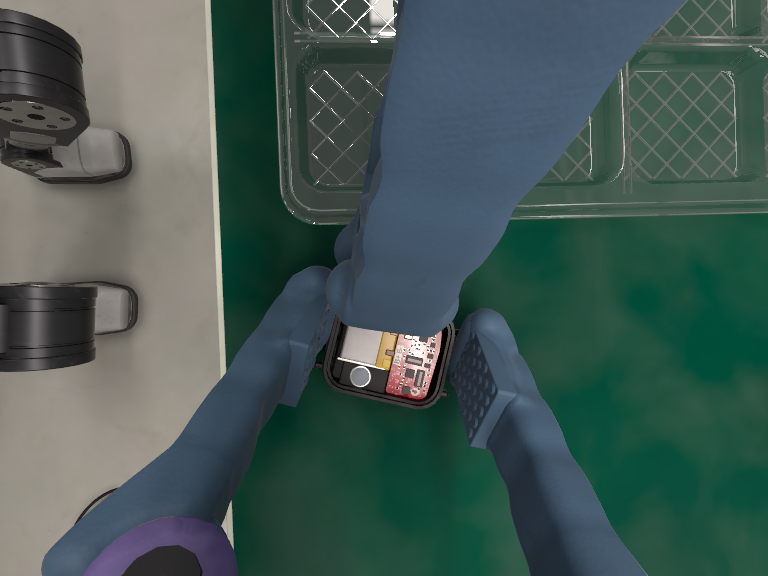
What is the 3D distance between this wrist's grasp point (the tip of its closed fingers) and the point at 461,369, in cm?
2.7

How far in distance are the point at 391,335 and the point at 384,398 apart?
22mm

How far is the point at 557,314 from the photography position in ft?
0.515

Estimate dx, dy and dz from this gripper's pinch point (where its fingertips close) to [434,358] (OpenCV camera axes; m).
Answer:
(0.014, 0.012, 0.002)

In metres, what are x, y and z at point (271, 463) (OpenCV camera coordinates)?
(-0.043, 0.068, 0.148)

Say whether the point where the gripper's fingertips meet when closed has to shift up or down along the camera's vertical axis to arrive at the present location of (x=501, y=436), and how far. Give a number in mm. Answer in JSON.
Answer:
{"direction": "down", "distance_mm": 26}

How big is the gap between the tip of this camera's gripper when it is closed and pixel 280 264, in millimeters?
51

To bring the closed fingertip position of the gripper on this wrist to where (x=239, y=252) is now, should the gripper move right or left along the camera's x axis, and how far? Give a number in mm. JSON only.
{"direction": "left", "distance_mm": 59}

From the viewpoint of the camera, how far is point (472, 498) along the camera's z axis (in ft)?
0.507

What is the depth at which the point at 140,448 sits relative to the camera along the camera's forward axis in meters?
0.860

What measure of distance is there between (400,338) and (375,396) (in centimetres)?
2.2

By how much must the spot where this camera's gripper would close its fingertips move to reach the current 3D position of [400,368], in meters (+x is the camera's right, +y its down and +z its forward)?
(0.002, 0.015, 0.001)

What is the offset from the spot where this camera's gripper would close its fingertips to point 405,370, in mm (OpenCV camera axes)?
(4, 16, 1)

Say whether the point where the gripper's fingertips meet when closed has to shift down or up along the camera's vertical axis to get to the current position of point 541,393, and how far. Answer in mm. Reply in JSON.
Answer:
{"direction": "down", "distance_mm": 30}

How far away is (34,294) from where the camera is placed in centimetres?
49.8

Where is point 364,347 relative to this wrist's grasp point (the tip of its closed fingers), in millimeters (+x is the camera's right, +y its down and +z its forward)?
(-11, 8, -1)

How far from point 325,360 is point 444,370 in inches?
1.63

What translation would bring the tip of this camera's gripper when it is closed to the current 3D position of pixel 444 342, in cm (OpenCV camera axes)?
(1.8, 0.6, 0.3)

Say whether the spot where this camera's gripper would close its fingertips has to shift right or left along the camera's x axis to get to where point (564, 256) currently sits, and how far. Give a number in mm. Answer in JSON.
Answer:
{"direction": "right", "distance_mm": 70}

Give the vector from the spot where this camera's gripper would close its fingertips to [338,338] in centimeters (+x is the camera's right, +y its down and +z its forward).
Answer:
(-2.1, 0.5, 0.5)
